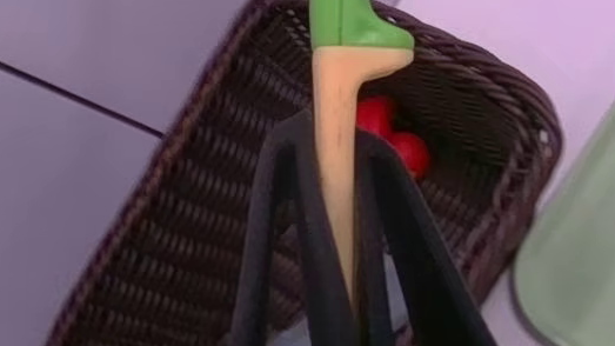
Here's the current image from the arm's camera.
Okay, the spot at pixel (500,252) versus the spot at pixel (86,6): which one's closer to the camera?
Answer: spot at pixel (500,252)
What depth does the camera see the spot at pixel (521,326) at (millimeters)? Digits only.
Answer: 381
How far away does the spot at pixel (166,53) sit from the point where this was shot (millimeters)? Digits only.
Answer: 400
